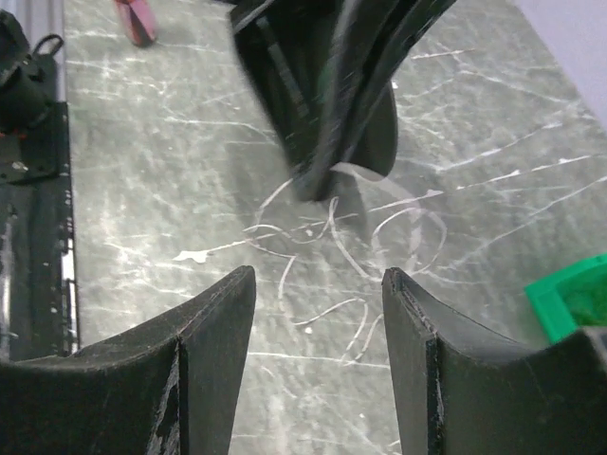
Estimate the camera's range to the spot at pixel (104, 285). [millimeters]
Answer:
Depth: 455mm.
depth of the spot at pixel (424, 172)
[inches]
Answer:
That's 20.3in.
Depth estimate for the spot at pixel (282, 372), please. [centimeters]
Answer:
It's 41.7cm away.
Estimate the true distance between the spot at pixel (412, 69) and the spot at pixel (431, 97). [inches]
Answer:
Just about 2.2in.
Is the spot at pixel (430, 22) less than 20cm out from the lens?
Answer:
yep
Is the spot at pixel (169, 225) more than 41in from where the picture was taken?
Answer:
nope
